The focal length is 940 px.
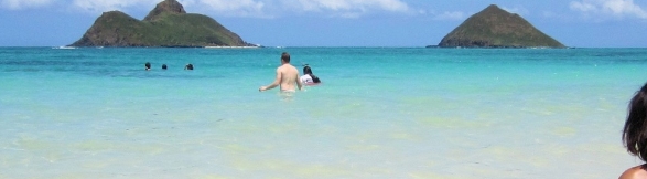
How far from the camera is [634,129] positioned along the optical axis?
273 centimetres

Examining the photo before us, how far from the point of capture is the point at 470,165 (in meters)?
8.12

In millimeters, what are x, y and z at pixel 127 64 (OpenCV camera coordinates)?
(-9319, -1166, 45453)

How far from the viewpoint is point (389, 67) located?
4138 centimetres

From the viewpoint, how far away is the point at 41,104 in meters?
15.9

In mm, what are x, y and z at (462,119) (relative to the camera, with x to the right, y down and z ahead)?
(1839, 401, 12400)

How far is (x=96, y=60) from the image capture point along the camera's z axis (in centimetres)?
5497

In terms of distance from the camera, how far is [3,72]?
1297 inches

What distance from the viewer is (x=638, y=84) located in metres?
25.3

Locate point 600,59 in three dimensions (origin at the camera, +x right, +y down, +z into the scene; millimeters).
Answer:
(19623, -2156, 66188)

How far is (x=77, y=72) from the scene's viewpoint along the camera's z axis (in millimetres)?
33629

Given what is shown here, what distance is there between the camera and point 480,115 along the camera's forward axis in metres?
13.3
